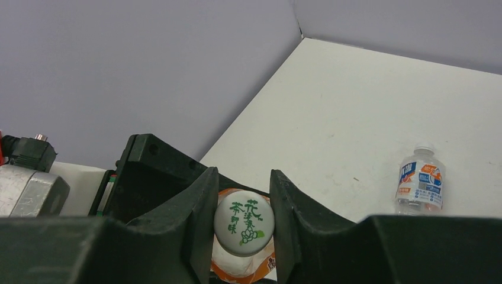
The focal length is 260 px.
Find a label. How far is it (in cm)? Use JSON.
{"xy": [421, 178], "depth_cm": 43.0}
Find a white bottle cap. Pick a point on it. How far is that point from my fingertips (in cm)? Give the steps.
Where the fingertips would meet: at (243, 173), depth ≈ 14.9 cm
White bottle cap: at (244, 223), depth ≈ 11.8 cm
Ahead = object depth - fingertip depth = 11.8 - 14.9 = -3.1 cm
Right of the fingertips ≈ 0.1 cm
Down from the fingertips ≈ 1.9 cm
Straight-line distance = √(ahead² + right² + down²) = √((-3.1)² + 0.1² + 1.9²) = 3.6 cm
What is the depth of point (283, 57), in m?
0.833
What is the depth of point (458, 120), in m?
0.517
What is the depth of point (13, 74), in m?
0.407
